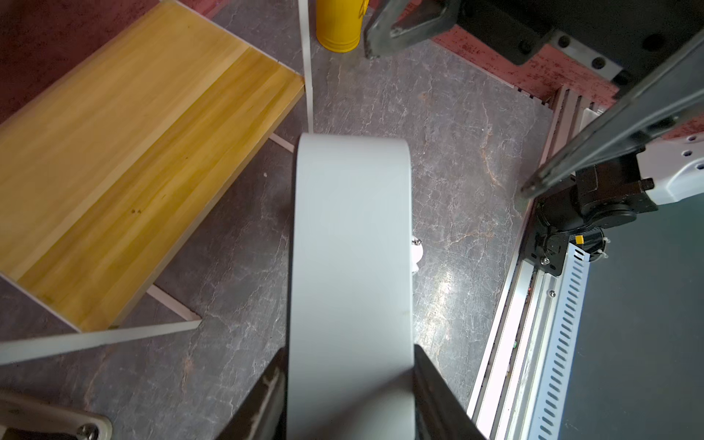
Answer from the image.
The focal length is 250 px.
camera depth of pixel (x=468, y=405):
13.7 in.
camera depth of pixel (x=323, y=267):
3.2 in.
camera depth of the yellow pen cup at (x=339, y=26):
18.4 in.
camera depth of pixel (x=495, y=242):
16.8 in.
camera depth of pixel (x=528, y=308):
15.7 in.
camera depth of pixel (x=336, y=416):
2.9 in.
